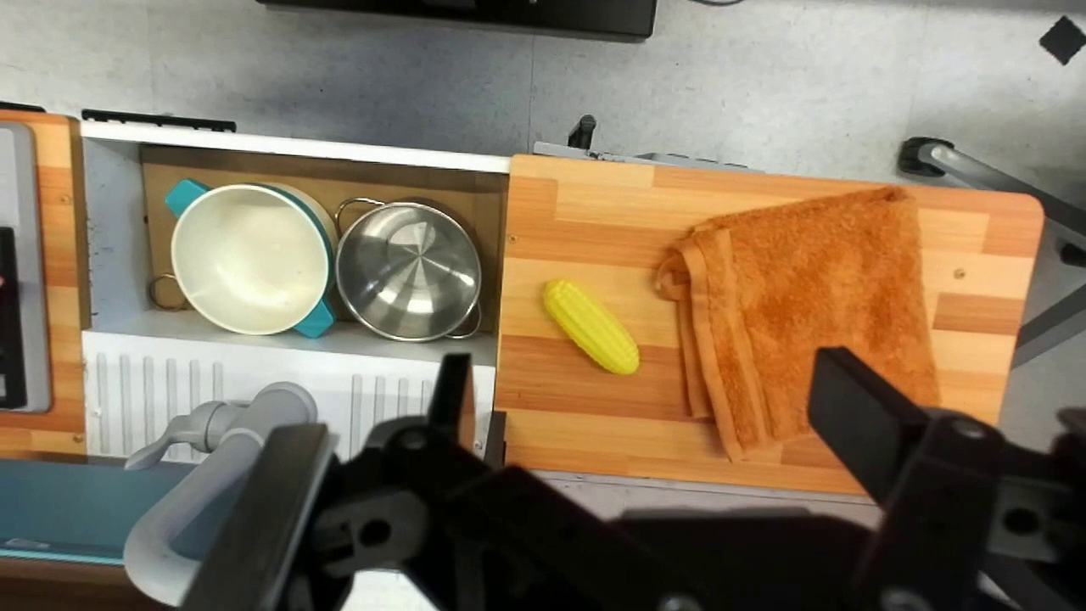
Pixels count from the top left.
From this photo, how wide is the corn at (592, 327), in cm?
3.5 centimeters
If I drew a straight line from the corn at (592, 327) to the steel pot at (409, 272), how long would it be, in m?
0.178 meters
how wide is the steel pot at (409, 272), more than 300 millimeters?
no
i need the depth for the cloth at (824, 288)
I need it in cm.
45.8 centimeters
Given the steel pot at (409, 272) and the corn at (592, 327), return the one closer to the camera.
the corn
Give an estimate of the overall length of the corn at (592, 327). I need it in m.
0.094 meters
